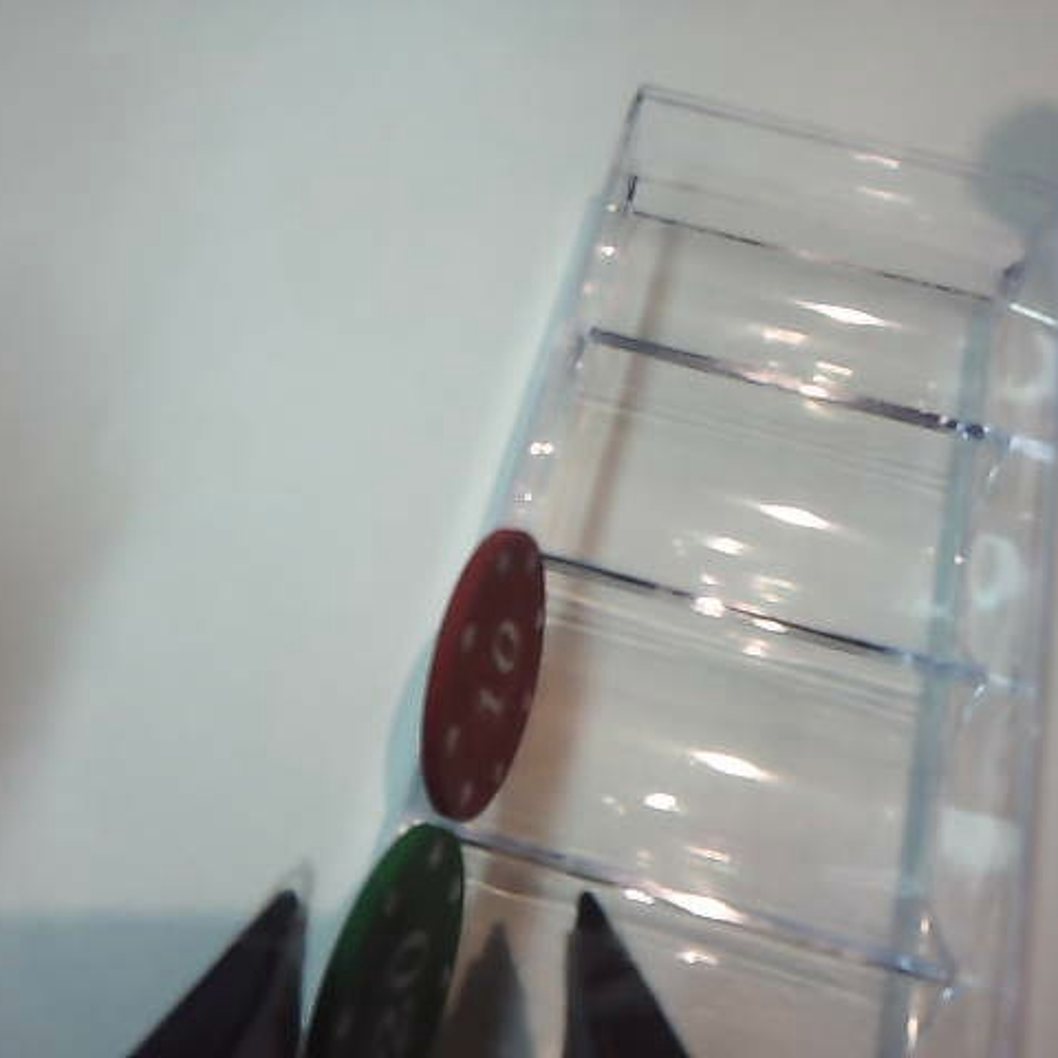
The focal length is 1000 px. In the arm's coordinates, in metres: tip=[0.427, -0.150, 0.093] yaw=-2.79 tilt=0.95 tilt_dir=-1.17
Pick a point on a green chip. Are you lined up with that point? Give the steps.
Green chip: pixel (384, 990)
Where the gripper would land if lowered straight down: (477, 954)
Error right in the image: about -0.008 m
Error up in the image: about -0.005 m
Image right, in the arm's axes = (cos(yaw), sin(yaw)) = (cos(-2.79), sin(-2.79)) = (-0.939, -0.344)
Image up, in the arm's axes = (-sin(yaw), cos(yaw)) = (0.344, -0.939)
Move = error right * image right + error up * image up = -0.008 * (-0.939, -0.344) + (-0.005) * (0.344, -0.939) = (0.006, 0.007) m
Goal = tip + move = (0.427, -0.150) + (0.006, 0.007) = (0.433, -0.143) m
Distance to move = sqrt(0.006^2 + 0.007^2) = 0.009 m
Lined up (within 0.02 m)? 0.009 < 0.02, so yes
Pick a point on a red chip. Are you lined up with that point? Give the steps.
Red chip: pixel (492, 629)
Where the gripper would land if lowered straight down: (477, 954)
Error right in the image: about 0.003 m
Error up in the image: about 0.036 m
Image right, in the arm's axes = (cos(yaw), sin(yaw)) = (cos(-2.79), sin(-2.79)) = (-0.939, -0.344)
Image up, in the arm's axes = (-sin(yaw), cos(yaw)) = (0.344, -0.939)
Move = error right * image right + error up * image up = 0.003 * (-0.939, -0.344) + 0.036 * (0.344, -0.939) = (0.010, -0.035) m
Goal = tip + move = (0.427, -0.150) + (0.010, -0.035) = (0.437, -0.185) m
Distance to move = sqrt(0.010^2 + (-0.035)^2) = 0.036 m
Lined up (within 0.02 m)? 0.036 >= 0.02, so no
